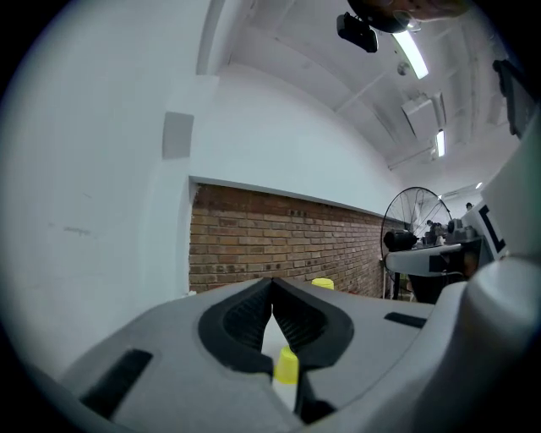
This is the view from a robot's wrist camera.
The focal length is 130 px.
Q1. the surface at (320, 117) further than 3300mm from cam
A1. no

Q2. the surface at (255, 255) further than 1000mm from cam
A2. no

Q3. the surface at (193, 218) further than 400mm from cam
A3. yes

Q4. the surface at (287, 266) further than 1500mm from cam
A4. no

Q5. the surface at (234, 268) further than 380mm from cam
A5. yes

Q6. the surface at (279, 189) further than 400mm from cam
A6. yes

